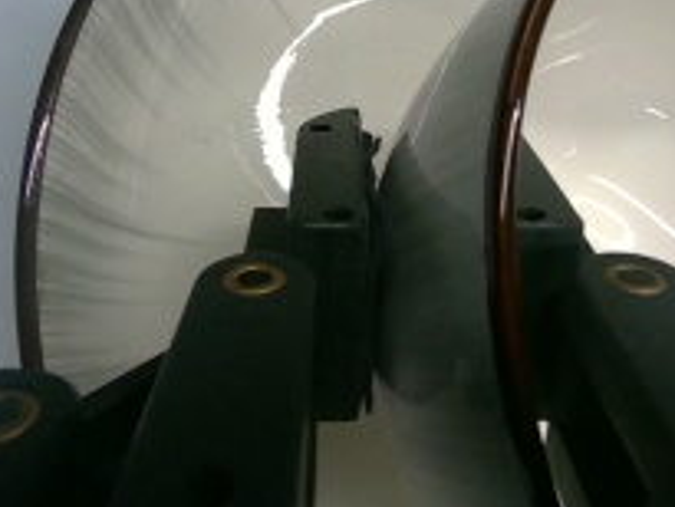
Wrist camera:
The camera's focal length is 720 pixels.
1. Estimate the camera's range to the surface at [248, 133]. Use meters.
0.124 m
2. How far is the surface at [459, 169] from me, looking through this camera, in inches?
3.0 in
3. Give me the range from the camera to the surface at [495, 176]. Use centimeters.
7.2 cm
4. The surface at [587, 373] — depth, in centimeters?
6.7 cm
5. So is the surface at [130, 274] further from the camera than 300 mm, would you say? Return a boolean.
false
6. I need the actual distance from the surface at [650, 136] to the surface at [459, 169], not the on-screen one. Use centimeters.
6.9 cm
